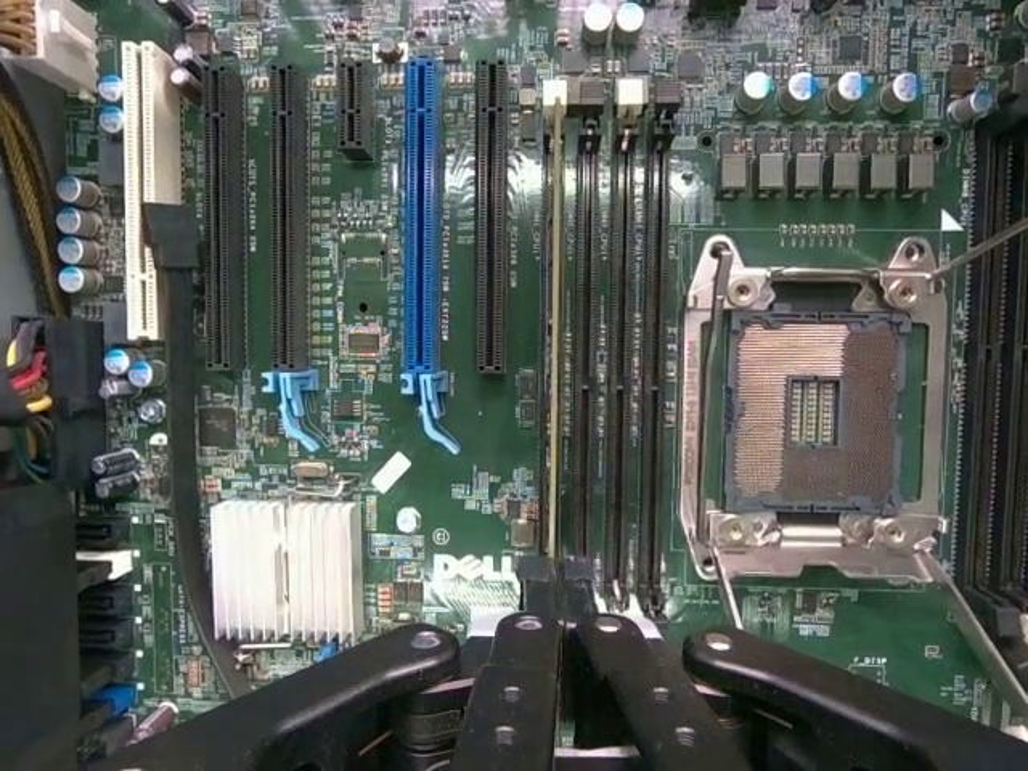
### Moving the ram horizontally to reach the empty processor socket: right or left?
right

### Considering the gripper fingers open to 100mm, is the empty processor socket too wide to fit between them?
nope

